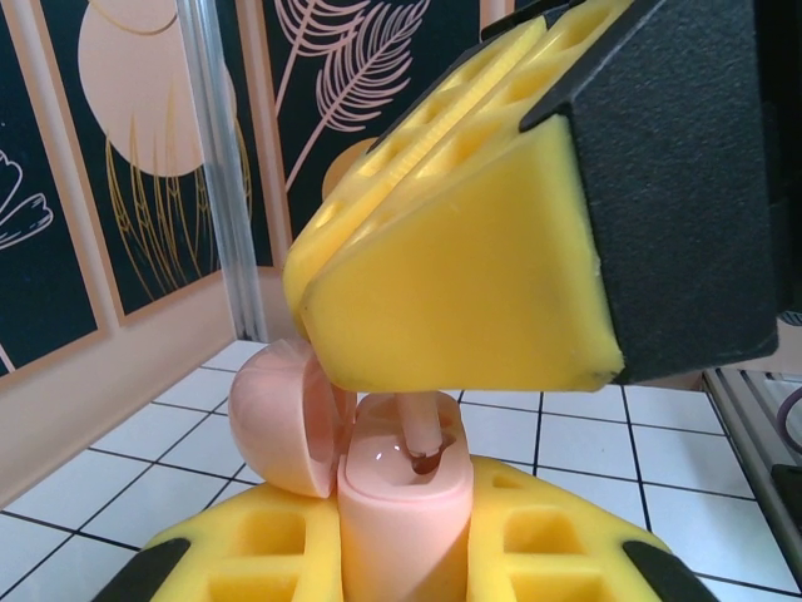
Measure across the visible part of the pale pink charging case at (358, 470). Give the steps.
Actual span: about 3.1 cm
Edge pixels: (255, 470), (471, 470)
Span in pixels = 471 - 255 = 216 px
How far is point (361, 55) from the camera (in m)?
0.68
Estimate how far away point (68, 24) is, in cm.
55.2
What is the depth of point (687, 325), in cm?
6.3
